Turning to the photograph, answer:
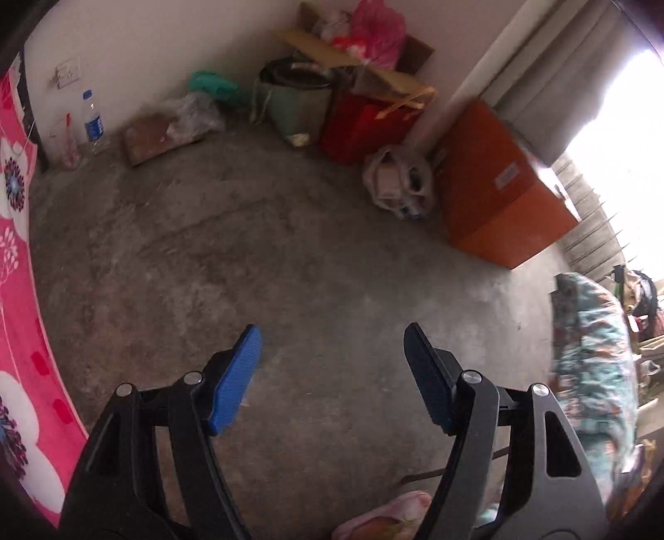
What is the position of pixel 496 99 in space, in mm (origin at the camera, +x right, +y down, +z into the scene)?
(679, -684, 734)

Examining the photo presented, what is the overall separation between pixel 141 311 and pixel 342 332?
0.407 metres

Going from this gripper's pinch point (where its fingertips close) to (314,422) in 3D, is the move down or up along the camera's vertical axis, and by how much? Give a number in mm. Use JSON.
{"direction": "down", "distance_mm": 248}

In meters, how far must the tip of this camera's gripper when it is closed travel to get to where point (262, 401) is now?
0.344

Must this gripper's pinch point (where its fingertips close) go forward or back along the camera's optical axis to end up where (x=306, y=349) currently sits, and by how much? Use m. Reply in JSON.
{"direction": "forward", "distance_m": 0.327}

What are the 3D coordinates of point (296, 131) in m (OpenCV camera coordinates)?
(-0.114, -0.405, 0.698)

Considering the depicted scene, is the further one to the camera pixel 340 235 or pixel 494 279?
pixel 494 279

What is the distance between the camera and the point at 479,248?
0.726 metres

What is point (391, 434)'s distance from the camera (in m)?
0.418

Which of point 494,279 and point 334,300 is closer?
point 334,300

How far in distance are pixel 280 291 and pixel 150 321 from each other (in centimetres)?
27.2

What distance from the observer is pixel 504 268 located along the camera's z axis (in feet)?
2.656

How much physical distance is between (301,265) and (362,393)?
0.294 metres

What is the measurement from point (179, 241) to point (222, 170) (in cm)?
23.2

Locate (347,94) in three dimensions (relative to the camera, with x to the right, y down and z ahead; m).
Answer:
(0.038, -0.490, 0.623)

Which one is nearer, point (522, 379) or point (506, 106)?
point (522, 379)

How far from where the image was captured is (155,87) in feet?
1.545

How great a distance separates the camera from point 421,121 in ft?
2.645

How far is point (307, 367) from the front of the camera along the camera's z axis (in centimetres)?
44.2

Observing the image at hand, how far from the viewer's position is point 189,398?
0.217 ft

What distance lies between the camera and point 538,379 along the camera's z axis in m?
0.623

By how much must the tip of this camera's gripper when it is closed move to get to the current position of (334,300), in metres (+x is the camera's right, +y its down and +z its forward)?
(0.001, 0.042, 0.399)

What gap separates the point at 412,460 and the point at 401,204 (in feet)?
2.151

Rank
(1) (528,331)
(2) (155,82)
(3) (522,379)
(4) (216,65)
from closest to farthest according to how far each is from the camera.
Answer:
(2) (155,82)
(4) (216,65)
(3) (522,379)
(1) (528,331)

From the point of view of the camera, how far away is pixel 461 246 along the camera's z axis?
2.444 feet

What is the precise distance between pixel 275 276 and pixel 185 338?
0.221 meters

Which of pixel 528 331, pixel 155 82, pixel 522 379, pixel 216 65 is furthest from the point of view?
pixel 528 331
